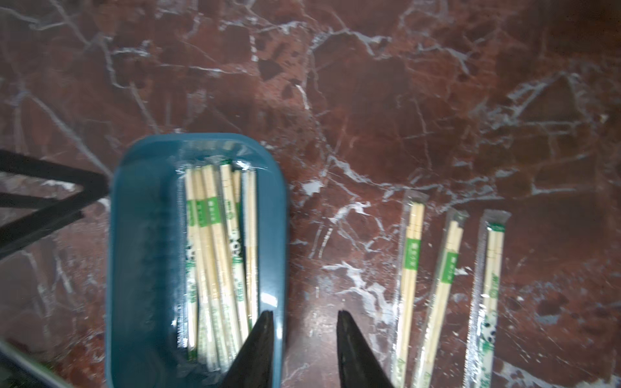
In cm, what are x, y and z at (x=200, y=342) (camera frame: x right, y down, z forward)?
(-11.7, 15.5, 24.5)

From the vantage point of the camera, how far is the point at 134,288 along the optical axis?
221mm

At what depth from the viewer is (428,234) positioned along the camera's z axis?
0.685ft

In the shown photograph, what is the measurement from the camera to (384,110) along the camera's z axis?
0.714 ft

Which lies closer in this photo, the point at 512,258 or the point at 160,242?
the point at 512,258

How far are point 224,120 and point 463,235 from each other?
0.888 ft

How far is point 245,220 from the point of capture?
23.7 cm

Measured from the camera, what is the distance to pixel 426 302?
0.208m

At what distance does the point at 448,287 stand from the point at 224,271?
0.221 metres

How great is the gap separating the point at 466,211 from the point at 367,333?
145 mm

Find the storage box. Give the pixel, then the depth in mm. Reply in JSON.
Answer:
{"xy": [141, 235], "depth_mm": 227}

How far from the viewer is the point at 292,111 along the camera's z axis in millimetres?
236

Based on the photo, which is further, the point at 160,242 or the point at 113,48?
the point at 113,48

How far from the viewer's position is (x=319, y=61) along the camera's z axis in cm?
23.0

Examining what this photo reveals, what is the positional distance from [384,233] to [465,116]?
0.419ft

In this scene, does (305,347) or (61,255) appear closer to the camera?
(305,347)

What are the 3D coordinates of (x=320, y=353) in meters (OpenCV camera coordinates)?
(0.017, 0.154, 0.227)

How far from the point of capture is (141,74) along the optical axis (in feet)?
0.894
